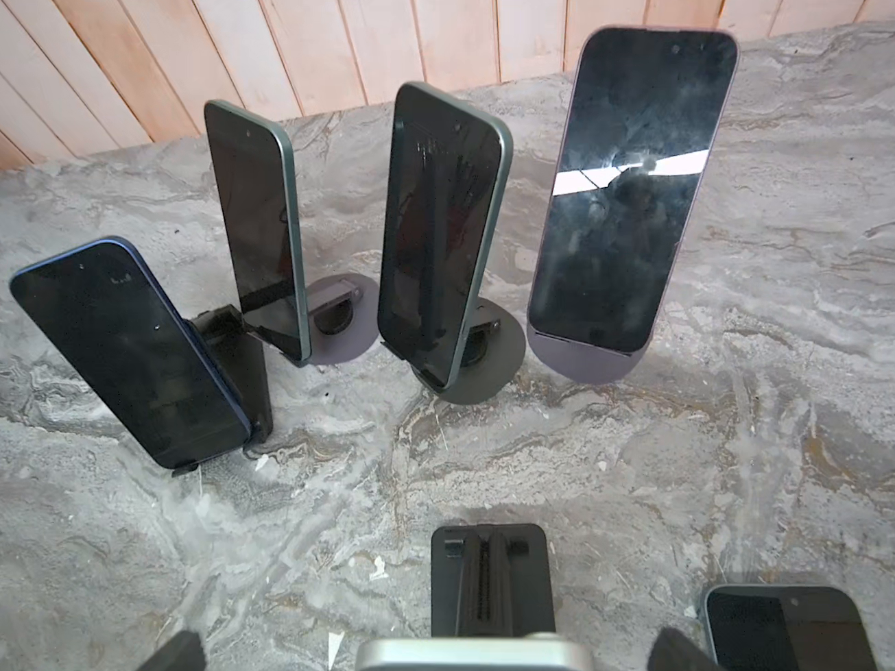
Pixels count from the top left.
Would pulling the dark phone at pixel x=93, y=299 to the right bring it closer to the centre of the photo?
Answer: yes
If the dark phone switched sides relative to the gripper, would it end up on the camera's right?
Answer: yes
